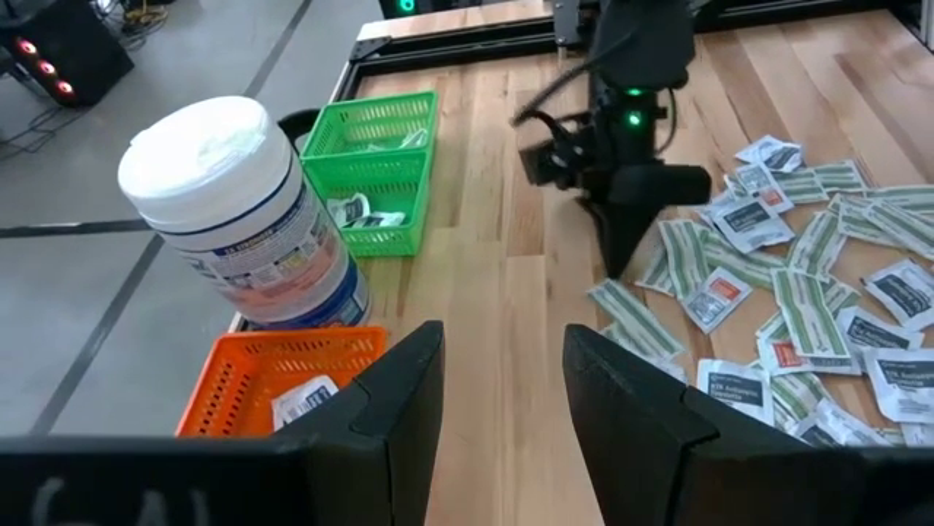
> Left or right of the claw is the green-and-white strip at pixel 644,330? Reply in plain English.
Right, I think.
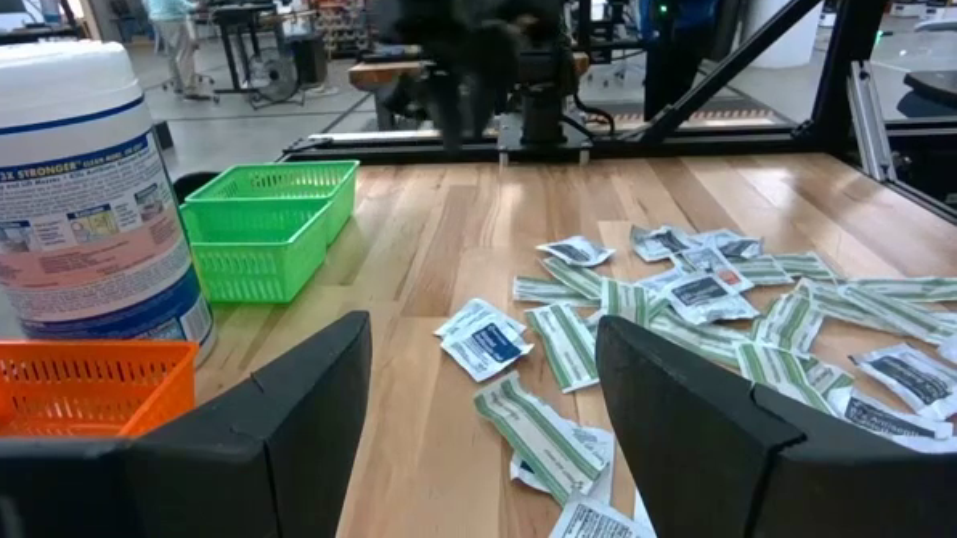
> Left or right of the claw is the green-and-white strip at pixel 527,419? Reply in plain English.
Right, I think.
